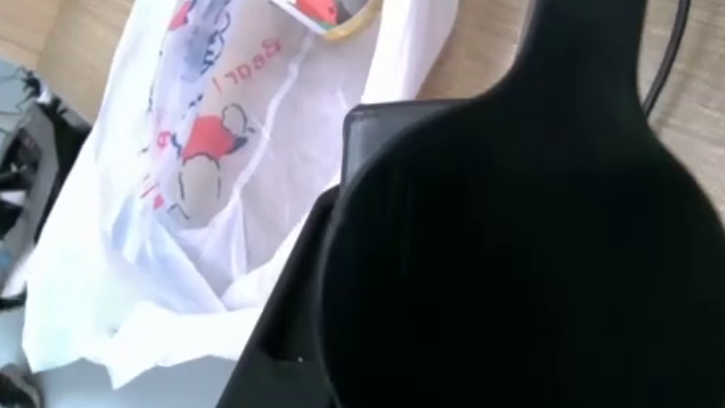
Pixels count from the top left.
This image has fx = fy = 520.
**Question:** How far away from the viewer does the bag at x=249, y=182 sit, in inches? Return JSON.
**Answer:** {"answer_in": 15.8}

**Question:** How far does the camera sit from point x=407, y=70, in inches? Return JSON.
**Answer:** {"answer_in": 11.1}

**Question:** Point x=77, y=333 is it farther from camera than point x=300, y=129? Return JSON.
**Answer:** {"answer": false}

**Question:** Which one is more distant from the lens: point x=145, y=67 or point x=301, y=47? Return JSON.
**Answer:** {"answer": "point x=301, y=47"}

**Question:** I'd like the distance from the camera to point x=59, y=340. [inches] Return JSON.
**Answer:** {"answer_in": 9.9}

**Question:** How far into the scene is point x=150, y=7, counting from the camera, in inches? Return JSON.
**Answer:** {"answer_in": 12.2}

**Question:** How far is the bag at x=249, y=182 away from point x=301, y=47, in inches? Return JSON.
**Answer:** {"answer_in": 4.3}

